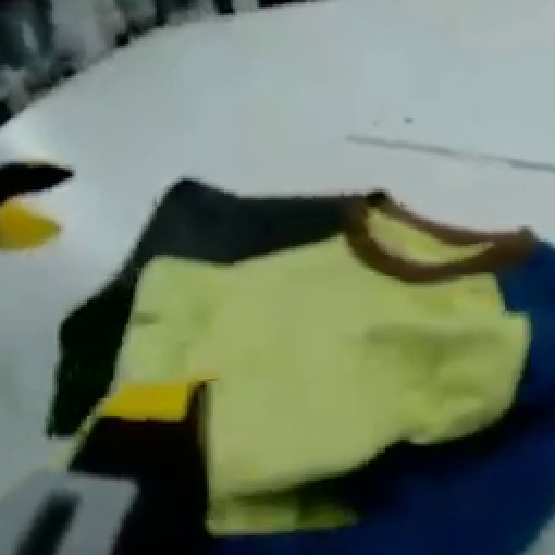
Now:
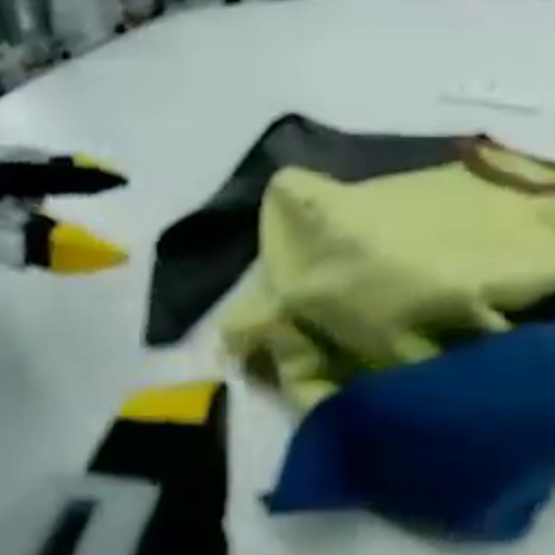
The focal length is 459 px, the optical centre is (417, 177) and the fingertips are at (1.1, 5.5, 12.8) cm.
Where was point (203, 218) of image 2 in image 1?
[98, 306]
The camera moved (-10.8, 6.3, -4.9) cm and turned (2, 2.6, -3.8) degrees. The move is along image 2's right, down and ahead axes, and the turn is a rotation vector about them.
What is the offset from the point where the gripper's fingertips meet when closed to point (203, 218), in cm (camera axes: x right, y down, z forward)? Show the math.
Same point in image 1: (98, 306)
Lens distortion: too large to triangulate
Depth by eye ~ 30.3 cm
Right of the camera ~ -15.4 cm
Down from the camera ~ 3.0 cm
Offset = (right, down, depth) - fingertips = (-15.4, 3.0, 30.3) - (1.1, 5.5, 12.8) = (-16.5, -2.5, 17.5) cm
Between the fingers? no
